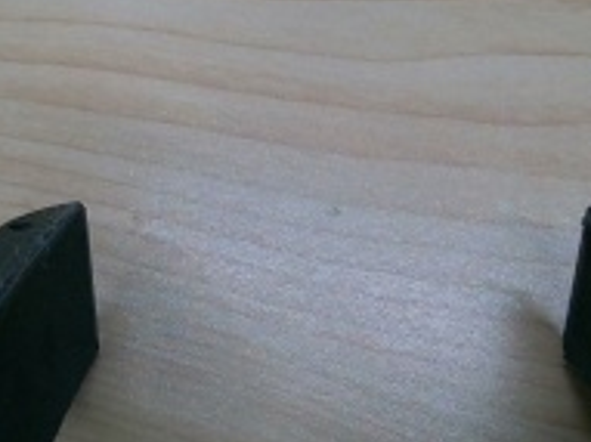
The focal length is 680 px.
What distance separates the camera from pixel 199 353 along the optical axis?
0.11 m

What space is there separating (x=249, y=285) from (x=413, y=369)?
0.096ft

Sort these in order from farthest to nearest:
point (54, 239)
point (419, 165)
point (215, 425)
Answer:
1. point (419, 165)
2. point (215, 425)
3. point (54, 239)

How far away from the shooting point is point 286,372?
0.344 feet

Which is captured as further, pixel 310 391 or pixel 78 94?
pixel 78 94

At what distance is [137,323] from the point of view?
0.11 m

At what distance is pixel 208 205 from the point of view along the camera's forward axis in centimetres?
11.8

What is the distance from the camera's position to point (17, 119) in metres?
0.12

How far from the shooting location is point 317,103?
12.8 centimetres

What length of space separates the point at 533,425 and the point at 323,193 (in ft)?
0.17

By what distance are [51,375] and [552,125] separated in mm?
98

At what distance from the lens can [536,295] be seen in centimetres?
11.2

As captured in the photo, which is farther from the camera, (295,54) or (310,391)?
(295,54)

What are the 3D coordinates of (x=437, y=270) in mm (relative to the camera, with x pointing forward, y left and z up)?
(113, -24, -8)

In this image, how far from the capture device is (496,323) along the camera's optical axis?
110 mm

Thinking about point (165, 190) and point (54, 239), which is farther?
point (165, 190)

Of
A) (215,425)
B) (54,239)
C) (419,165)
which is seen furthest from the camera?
(419,165)

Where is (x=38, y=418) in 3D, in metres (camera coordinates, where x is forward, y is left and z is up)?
(0.073, 0.028, -0.022)

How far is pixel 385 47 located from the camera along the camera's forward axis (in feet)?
0.44

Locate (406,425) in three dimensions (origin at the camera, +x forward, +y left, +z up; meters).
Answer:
(0.102, -0.017, -0.031)

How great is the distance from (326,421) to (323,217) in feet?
0.11

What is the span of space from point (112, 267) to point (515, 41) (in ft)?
0.29
